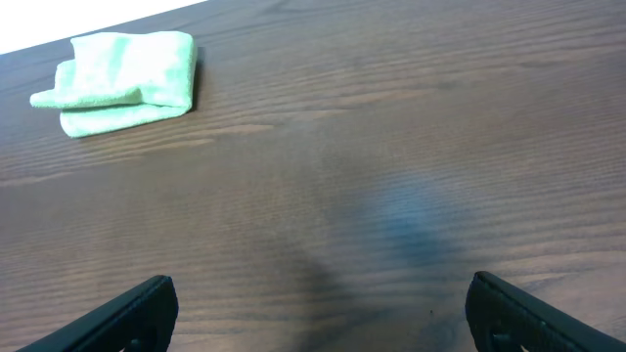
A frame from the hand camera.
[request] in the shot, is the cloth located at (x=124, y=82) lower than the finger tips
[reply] No.
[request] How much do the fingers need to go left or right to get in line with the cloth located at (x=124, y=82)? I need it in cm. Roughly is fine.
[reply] Roughly 21 centimeters left for the cloth located at (x=124, y=82).
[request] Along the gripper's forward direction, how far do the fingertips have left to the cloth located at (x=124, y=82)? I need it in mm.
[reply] It's 282 millimeters.
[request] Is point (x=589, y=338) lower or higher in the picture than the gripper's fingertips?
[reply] In the picture, point (x=589, y=338) appears lower than the gripper's fingertips.
